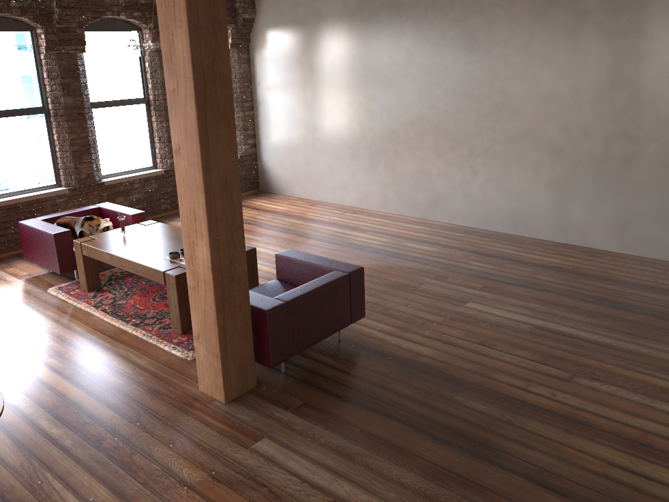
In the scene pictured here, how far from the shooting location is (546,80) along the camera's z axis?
266 inches

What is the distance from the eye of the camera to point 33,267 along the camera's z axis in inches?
279

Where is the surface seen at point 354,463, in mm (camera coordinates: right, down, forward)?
(118, 1219, 3538)

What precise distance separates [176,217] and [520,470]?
22.1ft

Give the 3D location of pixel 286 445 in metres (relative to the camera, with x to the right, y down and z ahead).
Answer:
(-0.29, 1.17, 3.72)

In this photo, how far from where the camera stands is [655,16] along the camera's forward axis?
5881mm

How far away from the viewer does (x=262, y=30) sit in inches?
372

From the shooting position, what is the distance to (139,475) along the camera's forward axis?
352 cm

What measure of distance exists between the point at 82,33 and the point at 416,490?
22.9ft

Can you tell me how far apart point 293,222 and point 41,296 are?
3416 millimetres

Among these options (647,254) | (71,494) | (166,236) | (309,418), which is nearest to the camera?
(71,494)

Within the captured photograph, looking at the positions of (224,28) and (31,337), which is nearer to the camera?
(224,28)

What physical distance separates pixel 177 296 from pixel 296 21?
5486 millimetres

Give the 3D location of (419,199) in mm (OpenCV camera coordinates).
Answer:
(1174, -715, 8349)

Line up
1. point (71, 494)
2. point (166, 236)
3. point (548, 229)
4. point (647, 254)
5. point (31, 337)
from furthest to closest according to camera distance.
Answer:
point (548, 229) > point (647, 254) > point (166, 236) > point (31, 337) > point (71, 494)

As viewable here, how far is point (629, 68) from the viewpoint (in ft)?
20.2

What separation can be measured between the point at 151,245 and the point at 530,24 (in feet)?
15.7

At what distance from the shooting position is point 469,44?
7.24 meters

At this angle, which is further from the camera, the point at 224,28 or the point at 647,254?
the point at 647,254

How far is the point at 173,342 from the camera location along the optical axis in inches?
199

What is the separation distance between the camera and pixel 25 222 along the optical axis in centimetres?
667

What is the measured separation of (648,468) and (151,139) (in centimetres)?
763

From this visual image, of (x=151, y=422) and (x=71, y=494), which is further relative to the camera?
(x=151, y=422)
